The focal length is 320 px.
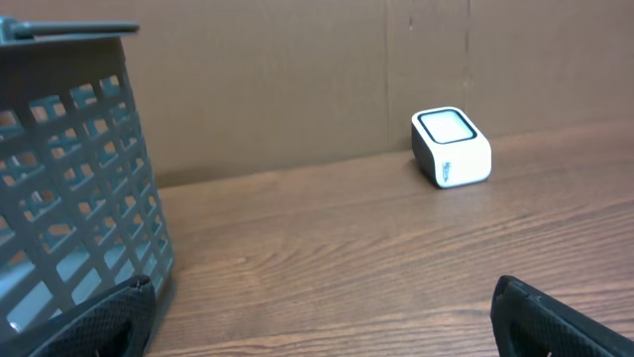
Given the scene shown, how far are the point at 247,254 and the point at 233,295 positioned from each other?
68mm

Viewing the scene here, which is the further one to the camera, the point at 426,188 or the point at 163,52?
the point at 163,52

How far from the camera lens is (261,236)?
1.474ft

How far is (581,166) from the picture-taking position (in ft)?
1.63

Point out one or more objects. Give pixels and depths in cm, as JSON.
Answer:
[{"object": "basket wall", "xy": [80, 198], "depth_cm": 21.8}, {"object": "scanner", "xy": [451, 147], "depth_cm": 47.9}]

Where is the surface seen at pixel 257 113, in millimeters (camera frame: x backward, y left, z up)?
(-608, 117, 125)

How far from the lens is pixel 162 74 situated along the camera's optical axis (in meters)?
0.57

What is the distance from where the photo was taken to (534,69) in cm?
59.2

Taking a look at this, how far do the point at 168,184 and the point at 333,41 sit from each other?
0.43 metres

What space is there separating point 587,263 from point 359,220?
0.26m

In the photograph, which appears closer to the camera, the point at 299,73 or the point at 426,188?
the point at 426,188

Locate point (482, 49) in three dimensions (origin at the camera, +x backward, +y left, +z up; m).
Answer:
(-0.573, -0.294, 0.234)

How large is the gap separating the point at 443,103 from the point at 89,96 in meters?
0.56

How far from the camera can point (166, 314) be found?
343mm

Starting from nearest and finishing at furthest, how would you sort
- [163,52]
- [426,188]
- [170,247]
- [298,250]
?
[170,247], [298,250], [426,188], [163,52]

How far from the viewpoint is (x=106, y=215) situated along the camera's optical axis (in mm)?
246

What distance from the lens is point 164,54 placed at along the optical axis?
0.56 metres

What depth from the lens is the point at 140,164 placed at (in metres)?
0.30
